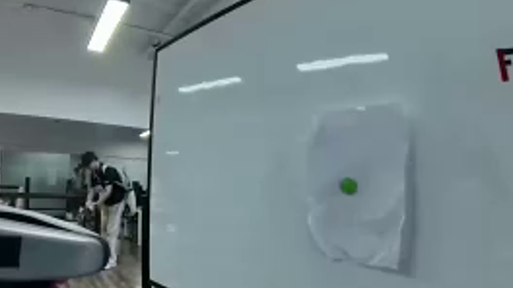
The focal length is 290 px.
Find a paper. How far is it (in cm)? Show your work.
Position in the image: (360, 146)
Edge pixels: (354, 262), (359, 108)
Span in the image = √((359 − 354)² + (262 − 108)²) = 154 px
Actual span ≈ 29.5 cm
Depth = focal length × actual span ÷ span in the image = 290 × 29.5 ÷ 154 = 55.6 cm
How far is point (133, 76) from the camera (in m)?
4.570
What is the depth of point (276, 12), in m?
0.699
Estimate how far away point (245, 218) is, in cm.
73.6
